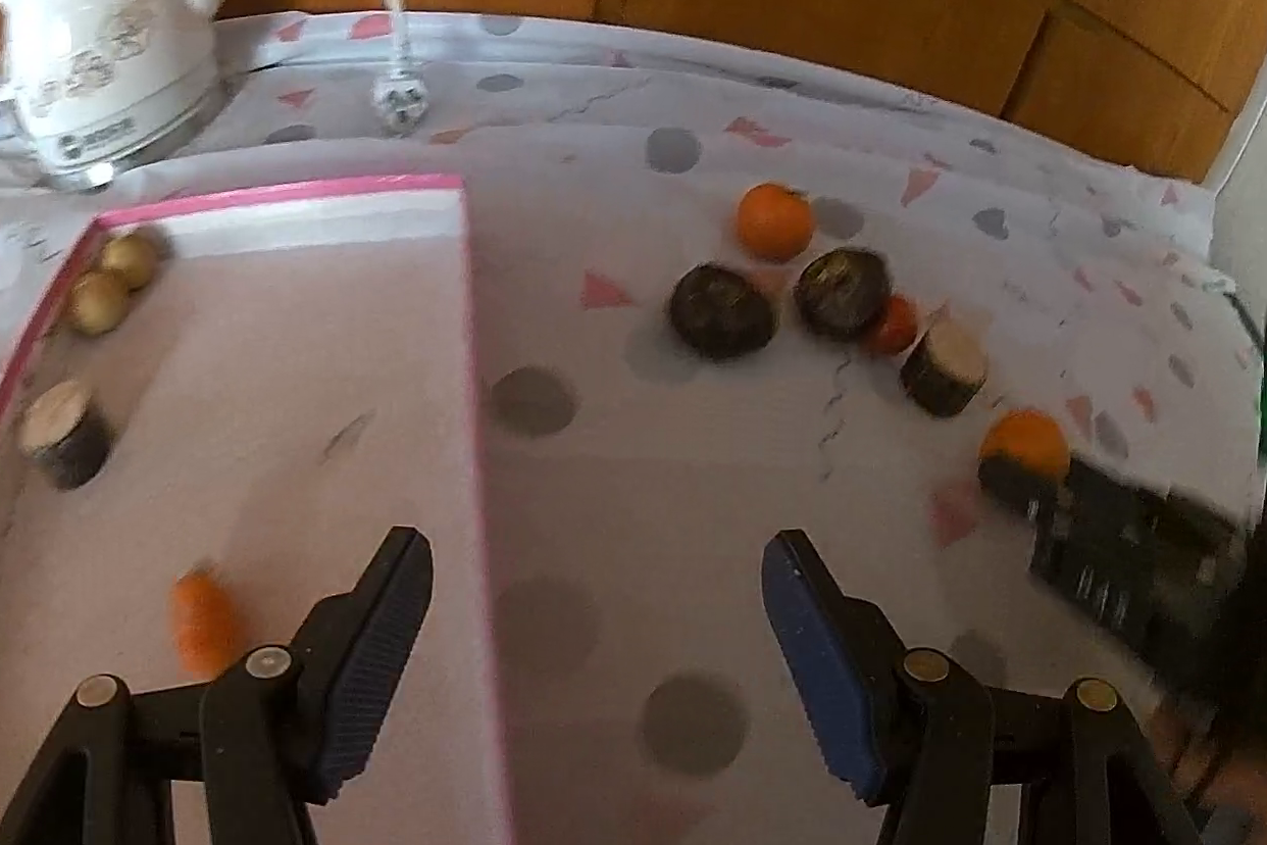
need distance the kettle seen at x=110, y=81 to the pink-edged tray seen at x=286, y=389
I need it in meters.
Somewhere around 0.244 m.
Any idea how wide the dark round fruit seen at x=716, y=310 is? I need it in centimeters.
4.1 cm
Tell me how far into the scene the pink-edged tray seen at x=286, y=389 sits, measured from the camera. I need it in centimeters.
It's about 20.4 cm away.
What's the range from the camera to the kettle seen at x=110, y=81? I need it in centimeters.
Looks like 25.0 cm.
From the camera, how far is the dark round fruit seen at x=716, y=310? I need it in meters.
0.237 m or so.
